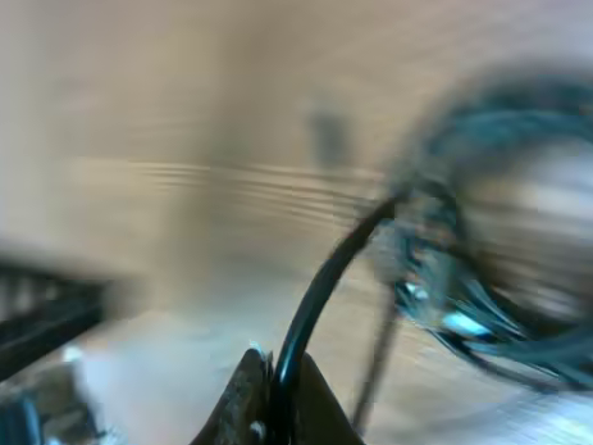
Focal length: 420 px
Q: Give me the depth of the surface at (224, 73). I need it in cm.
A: The camera is separated from the surface at (224, 73) by 34.2 centimeters.
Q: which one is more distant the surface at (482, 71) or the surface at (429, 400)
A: Of the surface at (482, 71) and the surface at (429, 400), the more remote from the camera is the surface at (429, 400).
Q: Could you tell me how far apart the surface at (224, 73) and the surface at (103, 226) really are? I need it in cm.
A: The straight-line distance between the surface at (224, 73) and the surface at (103, 226) is 33.8 centimeters.
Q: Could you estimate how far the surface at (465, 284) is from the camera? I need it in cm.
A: The photo places the surface at (465, 284) at a depth of 21.1 centimeters.
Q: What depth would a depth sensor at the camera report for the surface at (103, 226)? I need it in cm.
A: The distance from the camera to the surface at (103, 226) is 57.3 centimeters.
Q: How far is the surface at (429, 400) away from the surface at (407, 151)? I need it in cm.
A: The estimated distance from the surface at (407, 151) to the surface at (429, 400) is 14.1 centimeters.
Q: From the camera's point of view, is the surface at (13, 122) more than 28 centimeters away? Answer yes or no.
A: Yes
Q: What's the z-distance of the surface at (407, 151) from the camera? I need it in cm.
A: Looking through the camera, the surface at (407, 151) is about 23.1 centimeters away.
